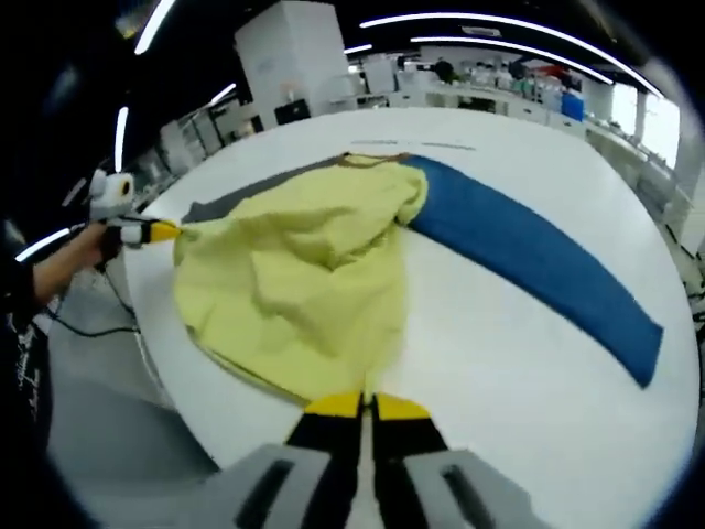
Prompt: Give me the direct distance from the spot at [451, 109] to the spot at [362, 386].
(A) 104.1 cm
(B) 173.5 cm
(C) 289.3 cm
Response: A

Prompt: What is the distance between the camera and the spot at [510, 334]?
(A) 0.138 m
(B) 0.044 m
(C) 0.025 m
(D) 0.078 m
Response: A

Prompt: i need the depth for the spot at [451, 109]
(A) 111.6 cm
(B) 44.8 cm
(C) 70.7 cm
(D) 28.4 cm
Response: C

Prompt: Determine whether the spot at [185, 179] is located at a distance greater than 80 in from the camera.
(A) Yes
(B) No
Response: B

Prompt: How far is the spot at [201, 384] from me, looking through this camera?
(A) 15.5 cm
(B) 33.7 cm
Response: A

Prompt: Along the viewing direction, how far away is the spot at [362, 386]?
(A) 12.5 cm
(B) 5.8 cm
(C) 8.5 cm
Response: A

